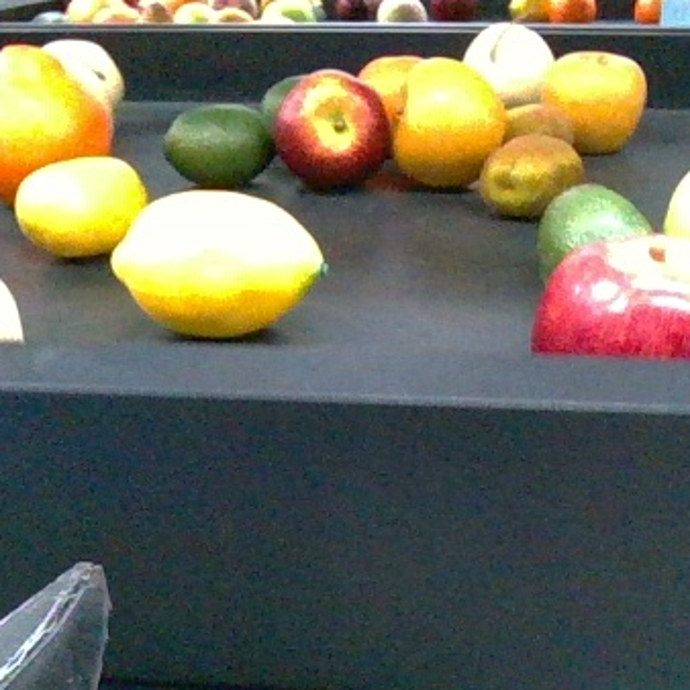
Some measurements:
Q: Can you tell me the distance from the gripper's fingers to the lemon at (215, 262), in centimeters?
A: 26.8 cm
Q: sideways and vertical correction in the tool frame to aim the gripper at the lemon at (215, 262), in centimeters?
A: left: 7.9 cm, then down: 4.6 cm
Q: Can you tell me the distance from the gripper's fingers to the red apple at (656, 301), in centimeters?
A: 18.6 cm
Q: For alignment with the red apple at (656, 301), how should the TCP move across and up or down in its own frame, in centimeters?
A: right: 7.8 cm, then down: 2.8 cm
